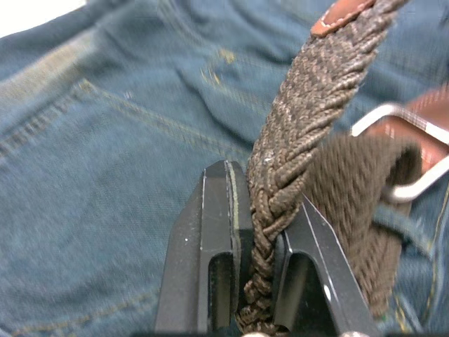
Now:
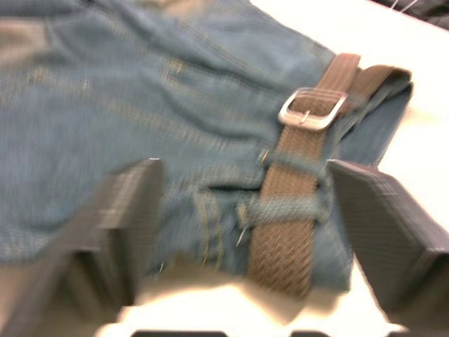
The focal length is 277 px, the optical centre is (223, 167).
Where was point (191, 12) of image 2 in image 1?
out of view
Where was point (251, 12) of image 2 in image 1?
out of view
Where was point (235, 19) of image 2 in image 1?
out of view
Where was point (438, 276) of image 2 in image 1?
on the gripper
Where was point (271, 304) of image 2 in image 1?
out of view
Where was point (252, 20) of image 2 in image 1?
out of view
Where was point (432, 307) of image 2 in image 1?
on the gripper
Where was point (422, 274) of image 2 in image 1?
on the gripper
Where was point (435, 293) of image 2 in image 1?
on the gripper
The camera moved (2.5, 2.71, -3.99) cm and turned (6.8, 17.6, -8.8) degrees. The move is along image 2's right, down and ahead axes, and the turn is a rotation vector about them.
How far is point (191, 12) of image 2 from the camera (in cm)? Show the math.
Match in image 1: out of view, so can't triangulate
Estimated depth ≈ 36.0 cm
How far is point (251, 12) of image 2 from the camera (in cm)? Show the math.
Match in image 1: out of view, so can't triangulate
Estimated depth ≈ 39.9 cm
